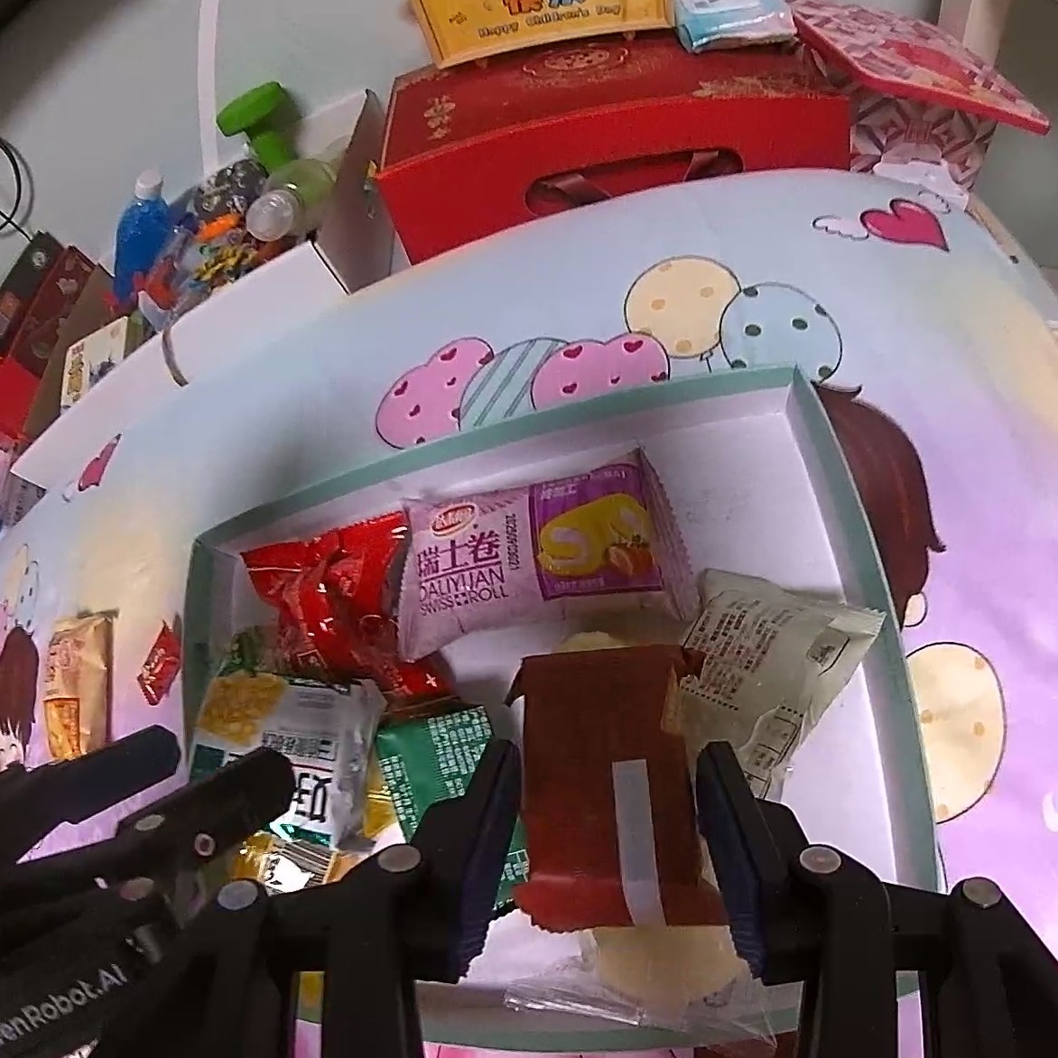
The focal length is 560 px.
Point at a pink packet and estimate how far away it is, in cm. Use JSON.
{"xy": [580, 544], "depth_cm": 17.5}
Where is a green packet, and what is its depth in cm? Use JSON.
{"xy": [424, 756], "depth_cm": 17.0}
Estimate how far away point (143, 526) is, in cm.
26.4
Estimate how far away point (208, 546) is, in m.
0.225
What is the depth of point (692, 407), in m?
0.204
